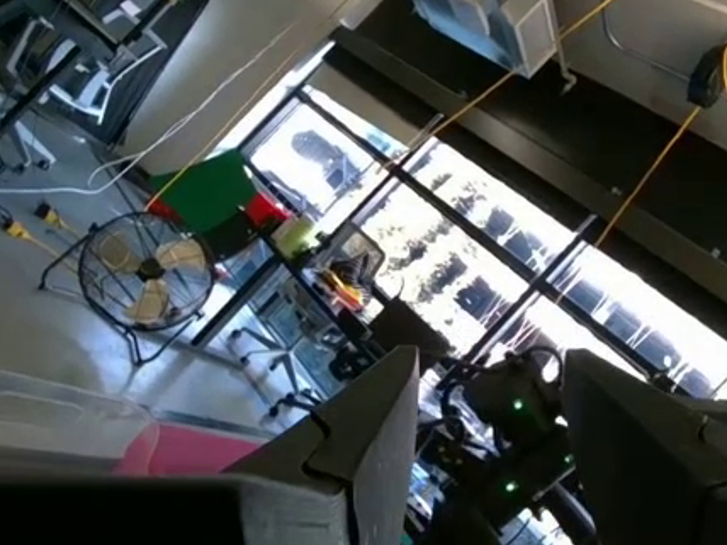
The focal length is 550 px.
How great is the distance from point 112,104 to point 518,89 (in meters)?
2.760

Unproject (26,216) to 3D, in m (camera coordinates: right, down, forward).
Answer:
(-1.647, -0.277, 2.947)

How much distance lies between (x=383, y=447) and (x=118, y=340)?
279.0 centimetres

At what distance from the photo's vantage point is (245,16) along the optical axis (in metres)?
3.944

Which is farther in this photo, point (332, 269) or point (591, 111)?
point (591, 111)

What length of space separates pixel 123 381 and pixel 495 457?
2.178 meters

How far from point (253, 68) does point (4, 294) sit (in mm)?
2612

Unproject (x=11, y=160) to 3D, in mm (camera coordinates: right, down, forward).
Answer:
(-1899, -611, 3260)

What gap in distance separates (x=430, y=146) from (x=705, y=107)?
6.154ft

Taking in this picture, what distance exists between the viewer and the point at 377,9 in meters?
4.556

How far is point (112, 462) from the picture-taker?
40.3 cm

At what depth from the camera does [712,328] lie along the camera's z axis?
3.010 metres

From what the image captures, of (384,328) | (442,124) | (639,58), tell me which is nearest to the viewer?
(384,328)

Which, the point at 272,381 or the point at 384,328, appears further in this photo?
the point at 272,381

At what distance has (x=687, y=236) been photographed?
3.070m

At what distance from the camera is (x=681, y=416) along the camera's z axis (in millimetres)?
69

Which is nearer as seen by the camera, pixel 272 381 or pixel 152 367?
pixel 152 367

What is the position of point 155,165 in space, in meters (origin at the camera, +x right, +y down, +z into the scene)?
(-1.516, -0.791, 4.299)

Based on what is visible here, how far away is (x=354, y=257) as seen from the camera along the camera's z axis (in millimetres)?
2960

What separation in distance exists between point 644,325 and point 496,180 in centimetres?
141.1

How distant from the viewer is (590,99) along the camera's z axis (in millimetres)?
3632

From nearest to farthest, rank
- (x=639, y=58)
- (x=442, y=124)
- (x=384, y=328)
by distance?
(x=384, y=328) → (x=639, y=58) → (x=442, y=124)

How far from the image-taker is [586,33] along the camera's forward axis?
3395mm
